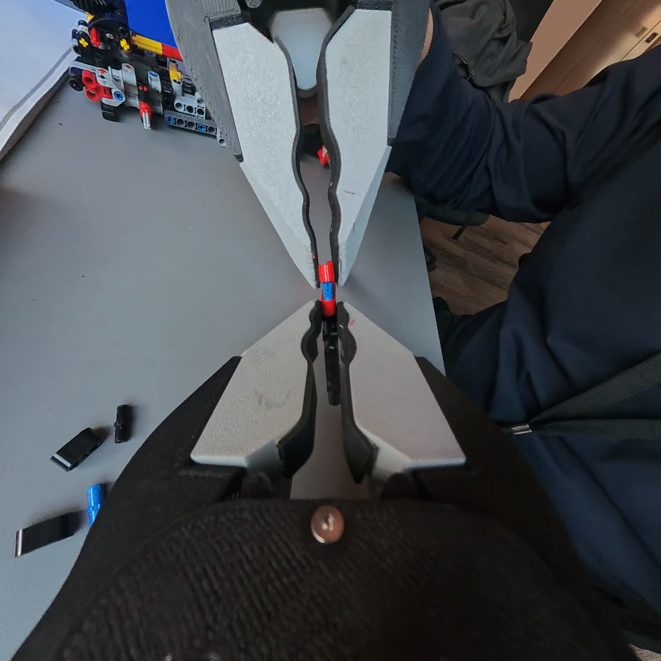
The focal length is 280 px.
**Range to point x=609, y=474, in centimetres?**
Maybe 21.1 cm.

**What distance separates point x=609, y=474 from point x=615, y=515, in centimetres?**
It comes to 3.5 cm.

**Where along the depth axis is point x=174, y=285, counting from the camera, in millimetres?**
The depth is 170 mm.

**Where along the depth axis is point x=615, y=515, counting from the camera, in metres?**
It's about 0.215 m away.

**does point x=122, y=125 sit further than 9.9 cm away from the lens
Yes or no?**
yes

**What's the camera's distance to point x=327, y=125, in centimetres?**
Close to 10.9 cm.

